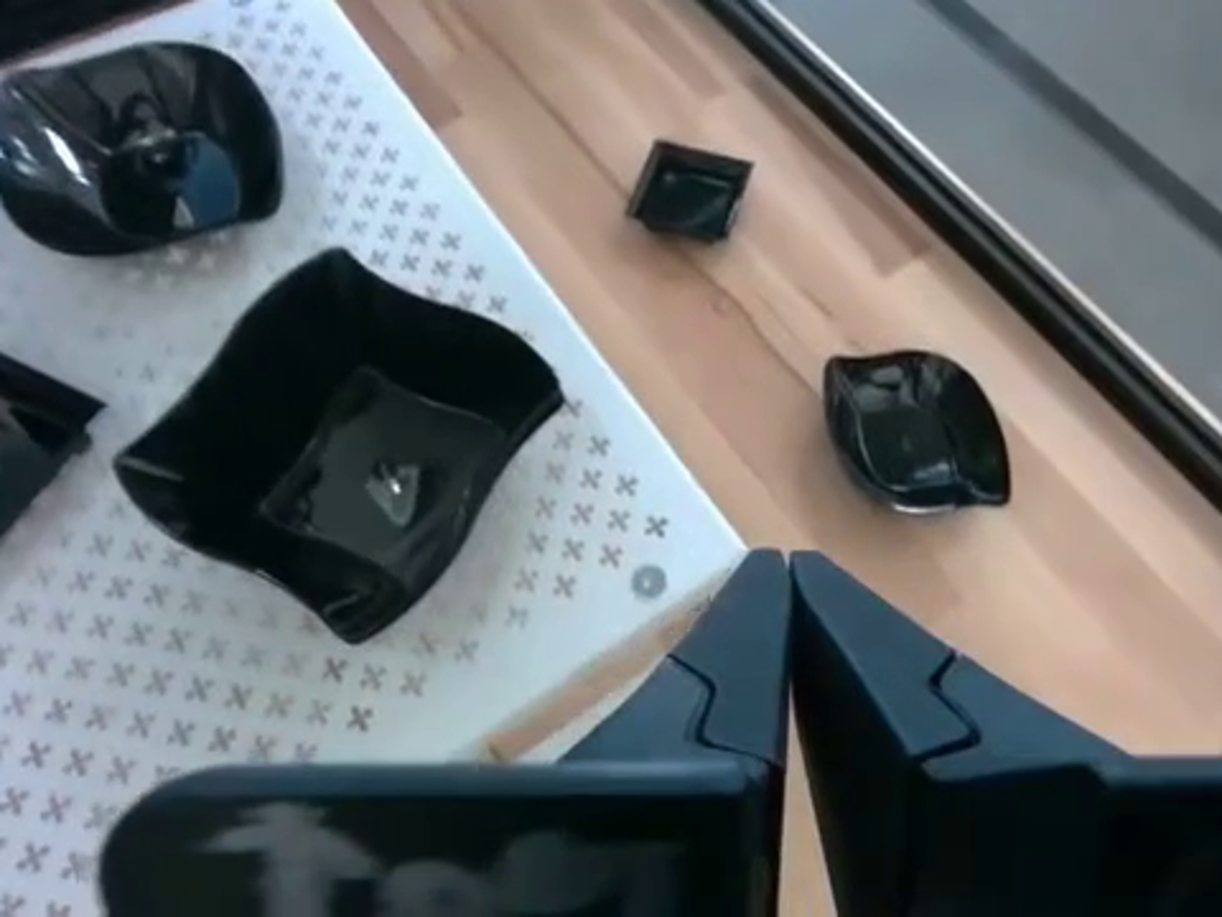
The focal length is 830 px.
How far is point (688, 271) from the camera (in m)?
0.48
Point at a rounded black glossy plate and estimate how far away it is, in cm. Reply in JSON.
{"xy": [915, 429], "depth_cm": 41.2}
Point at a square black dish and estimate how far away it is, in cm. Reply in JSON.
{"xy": [314, 469], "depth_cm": 24.2}
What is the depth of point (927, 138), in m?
1.66
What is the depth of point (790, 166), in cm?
51.1
